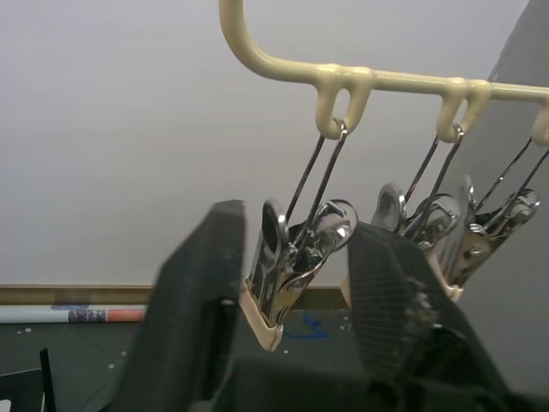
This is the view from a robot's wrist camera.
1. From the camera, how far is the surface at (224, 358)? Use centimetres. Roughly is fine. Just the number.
7
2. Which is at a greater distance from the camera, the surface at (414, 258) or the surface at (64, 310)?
surface at (64, 310)
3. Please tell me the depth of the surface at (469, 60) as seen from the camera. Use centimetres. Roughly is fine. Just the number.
84
